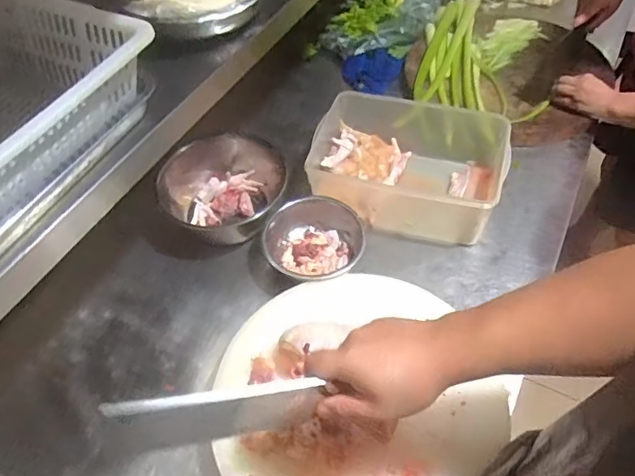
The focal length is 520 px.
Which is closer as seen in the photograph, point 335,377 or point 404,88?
point 335,377

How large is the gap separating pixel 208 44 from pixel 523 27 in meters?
0.799

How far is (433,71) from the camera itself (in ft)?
3.705

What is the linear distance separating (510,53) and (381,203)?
56.1 cm

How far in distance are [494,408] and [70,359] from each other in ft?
1.982

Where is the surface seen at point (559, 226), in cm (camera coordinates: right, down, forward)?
(42.1, -2.1, 90.0)

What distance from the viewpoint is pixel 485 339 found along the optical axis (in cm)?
43.9

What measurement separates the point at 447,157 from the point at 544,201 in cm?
20.5

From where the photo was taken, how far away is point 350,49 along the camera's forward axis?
46.49 inches

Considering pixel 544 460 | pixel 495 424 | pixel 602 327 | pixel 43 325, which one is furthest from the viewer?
pixel 43 325

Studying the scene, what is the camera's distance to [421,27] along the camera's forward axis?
1.204 meters

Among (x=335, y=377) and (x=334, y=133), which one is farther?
(x=334, y=133)

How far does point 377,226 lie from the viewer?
903 mm

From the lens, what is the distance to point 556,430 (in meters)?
0.367

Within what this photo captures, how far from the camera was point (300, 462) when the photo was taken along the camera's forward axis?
619 millimetres

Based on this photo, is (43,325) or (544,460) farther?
(43,325)

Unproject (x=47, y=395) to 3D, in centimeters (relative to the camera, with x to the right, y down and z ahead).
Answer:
(-38.6, 22.6, 73.9)

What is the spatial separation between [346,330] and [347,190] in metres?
0.262

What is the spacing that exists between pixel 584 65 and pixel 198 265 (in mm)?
920

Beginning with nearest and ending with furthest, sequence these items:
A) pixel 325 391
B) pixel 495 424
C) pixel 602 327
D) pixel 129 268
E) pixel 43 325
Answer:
pixel 602 327 → pixel 325 391 → pixel 495 424 → pixel 43 325 → pixel 129 268

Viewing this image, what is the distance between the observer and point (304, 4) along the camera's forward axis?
1211mm

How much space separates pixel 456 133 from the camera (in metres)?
0.970

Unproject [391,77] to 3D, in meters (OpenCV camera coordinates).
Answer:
(0.169, -0.365, 1.178)
